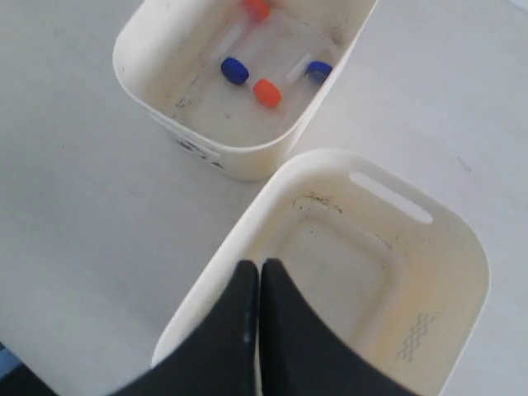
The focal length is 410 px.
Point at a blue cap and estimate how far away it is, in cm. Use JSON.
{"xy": [234, 70], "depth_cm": 48.4}
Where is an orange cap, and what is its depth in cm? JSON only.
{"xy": [266, 93], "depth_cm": 47.6}
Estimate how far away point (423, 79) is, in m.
0.506
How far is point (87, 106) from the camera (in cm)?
50.0
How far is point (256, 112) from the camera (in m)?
0.491
